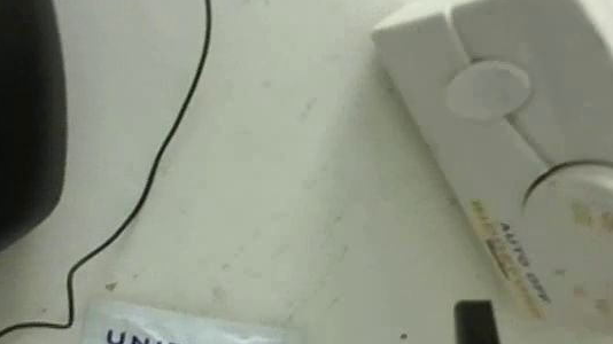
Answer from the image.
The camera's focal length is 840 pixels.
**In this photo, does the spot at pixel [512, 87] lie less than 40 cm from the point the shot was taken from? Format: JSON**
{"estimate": true}

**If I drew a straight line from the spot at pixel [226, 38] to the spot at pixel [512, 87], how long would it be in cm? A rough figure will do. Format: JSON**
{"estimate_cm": 8}

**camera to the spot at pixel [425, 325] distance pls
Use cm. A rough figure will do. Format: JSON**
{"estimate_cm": 27}

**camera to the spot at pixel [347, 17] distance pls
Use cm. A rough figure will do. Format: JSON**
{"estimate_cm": 24}

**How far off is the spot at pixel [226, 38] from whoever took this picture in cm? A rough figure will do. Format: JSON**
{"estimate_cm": 24}

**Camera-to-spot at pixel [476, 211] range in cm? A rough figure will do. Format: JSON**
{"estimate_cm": 24}

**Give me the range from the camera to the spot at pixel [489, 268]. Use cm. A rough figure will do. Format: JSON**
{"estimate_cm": 26}

